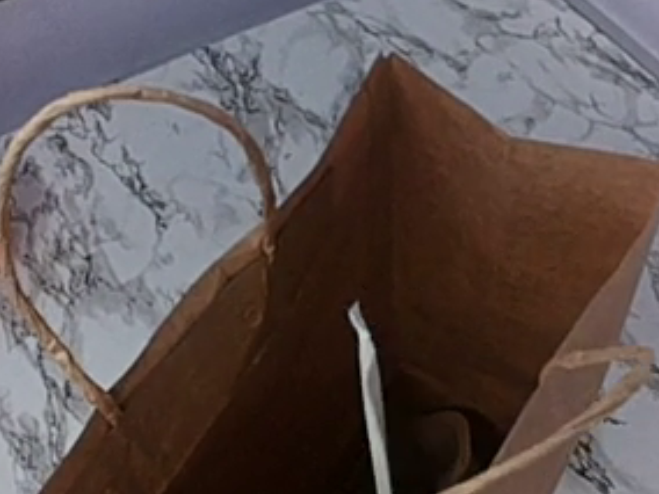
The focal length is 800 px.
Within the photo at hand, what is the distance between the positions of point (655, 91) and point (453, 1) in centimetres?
22.9

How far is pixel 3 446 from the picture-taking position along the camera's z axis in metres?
0.533

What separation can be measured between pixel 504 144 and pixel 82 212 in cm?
46.3

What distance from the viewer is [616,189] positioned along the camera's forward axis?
0.867 ft

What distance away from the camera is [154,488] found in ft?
0.824

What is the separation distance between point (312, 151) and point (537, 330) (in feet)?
1.174

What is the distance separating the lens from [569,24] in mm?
771

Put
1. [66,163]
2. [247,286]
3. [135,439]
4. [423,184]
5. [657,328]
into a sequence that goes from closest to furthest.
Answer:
[135,439]
[247,286]
[423,184]
[657,328]
[66,163]

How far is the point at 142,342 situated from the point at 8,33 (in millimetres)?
336

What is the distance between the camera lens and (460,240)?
0.335 metres

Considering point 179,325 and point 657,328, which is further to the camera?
point 657,328

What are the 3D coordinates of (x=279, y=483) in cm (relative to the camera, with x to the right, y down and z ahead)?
(-2.4, 10.8, 35.7)

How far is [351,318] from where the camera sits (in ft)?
1.121

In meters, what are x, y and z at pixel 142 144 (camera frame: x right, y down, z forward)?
(-0.166, -0.089, 0.694)

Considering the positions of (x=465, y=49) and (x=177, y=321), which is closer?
(x=177, y=321)

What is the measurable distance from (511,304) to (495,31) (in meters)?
0.485

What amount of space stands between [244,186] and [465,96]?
21.9 centimetres

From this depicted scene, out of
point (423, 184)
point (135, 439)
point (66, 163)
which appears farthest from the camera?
point (66, 163)

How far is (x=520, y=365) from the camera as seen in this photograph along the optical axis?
394 millimetres

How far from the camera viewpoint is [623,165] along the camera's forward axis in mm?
258

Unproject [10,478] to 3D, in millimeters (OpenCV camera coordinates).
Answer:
(-225, 162, 518)

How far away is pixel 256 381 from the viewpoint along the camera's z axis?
28.4 centimetres
